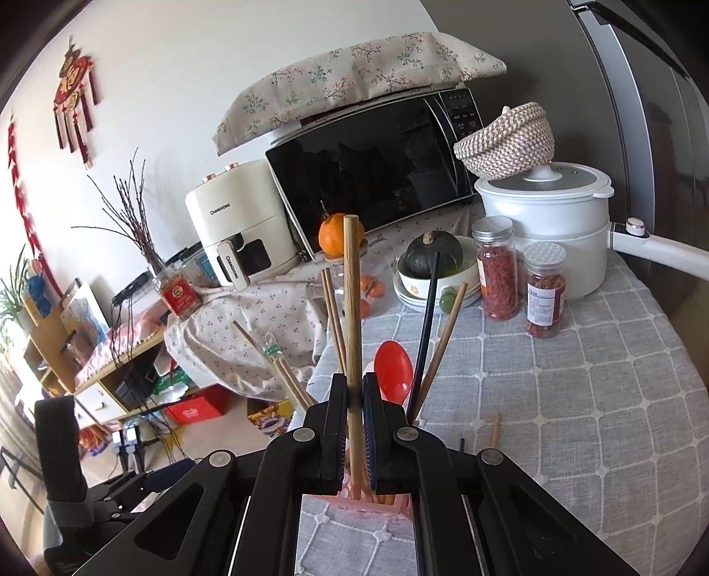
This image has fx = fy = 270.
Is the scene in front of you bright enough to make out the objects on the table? Yes, the scene is well lit and the objects on the table are easy to make out.
Could you check which is nearer to the camera, the white cooker located at (x=545, y=235) or the surface at (x=222, y=455)? Format: JSON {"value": "surface at (x=222, y=455)"}
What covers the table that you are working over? The table is covered with a grey checked cloth.
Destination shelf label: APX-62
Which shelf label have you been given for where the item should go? APX-62
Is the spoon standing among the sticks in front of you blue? No, the spoon is red.
